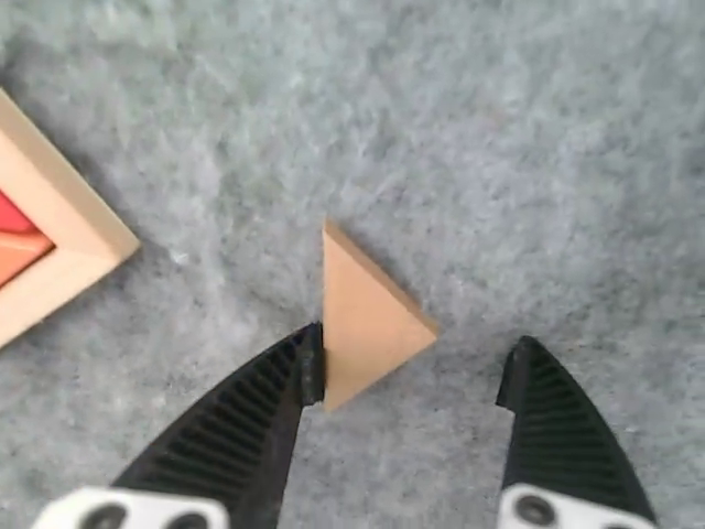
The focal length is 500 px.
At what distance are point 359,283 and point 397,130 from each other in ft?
0.104

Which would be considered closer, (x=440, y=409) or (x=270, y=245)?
(x=270, y=245)

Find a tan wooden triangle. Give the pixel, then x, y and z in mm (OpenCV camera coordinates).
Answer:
(369,320), at (5, 13, 108)

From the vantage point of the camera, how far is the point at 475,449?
0.136 m

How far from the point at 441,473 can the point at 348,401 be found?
3.7 cm

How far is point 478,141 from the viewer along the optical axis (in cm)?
9.9

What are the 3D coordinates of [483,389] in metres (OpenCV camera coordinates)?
(0.034, 0.033, 0.127)

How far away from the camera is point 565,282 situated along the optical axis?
0.369 feet

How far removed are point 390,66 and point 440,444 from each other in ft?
0.320

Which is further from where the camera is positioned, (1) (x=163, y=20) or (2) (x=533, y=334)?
(2) (x=533, y=334)

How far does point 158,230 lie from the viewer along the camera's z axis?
10.8 cm

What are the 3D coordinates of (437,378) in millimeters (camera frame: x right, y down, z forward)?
(23, 30, 125)

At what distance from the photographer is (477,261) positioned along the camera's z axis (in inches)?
4.35

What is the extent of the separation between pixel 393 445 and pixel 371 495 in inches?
0.82

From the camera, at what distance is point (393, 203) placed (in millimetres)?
104

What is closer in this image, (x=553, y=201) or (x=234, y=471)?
(x=234, y=471)

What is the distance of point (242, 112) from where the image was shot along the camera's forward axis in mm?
96

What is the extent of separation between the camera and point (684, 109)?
0.095 meters
